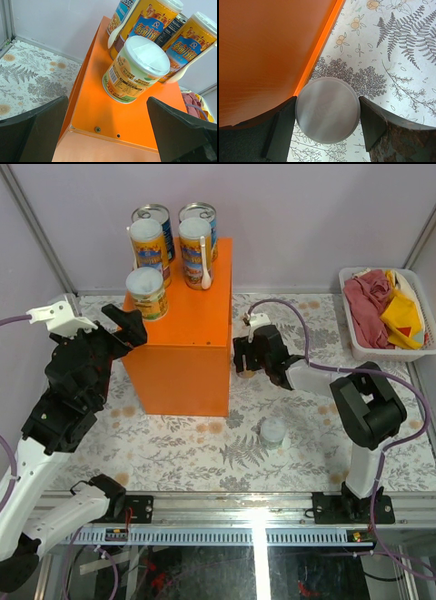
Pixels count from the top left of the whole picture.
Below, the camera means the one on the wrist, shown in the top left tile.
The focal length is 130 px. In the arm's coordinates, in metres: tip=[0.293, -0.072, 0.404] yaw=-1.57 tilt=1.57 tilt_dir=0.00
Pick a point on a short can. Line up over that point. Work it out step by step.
Short can: at (137, 69)
Spot straight below the gripper: (90, 116)
Offset right in the picture ≈ 0.032 m
Offset up in the picture ≈ 0.039 m
Picture right, in the arm's axes = (cos(yaw), sin(yaw)) = (cos(-1.57), sin(-1.57)) = (0.001, -1.000)
Picture up, in the arm's axes = (-sin(yaw), cos(yaw)) = (1.000, 0.001)
Move = offset right × picture right + offset up × picture up = 0.032 × (0.001, -1.000) + 0.039 × (1.000, 0.001) = (0.039, -0.032) m
New position = tip + move = (0.293, -0.072) + (0.039, -0.032) = (0.332, -0.104) m
Distance to move = √(0.039² + (-0.032)²) = 0.050 m
Lined up already (within 0.02 m)? 0.050 ≥ 0.02, so no
